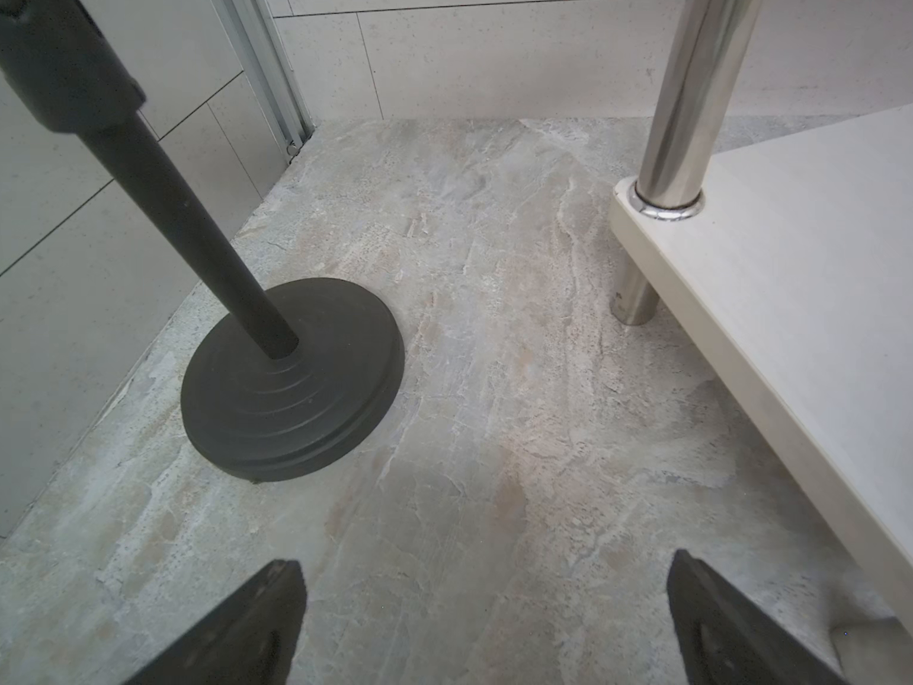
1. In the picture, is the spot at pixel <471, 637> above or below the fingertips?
below
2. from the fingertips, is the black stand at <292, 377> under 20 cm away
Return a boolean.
true
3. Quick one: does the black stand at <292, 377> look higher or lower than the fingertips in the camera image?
higher
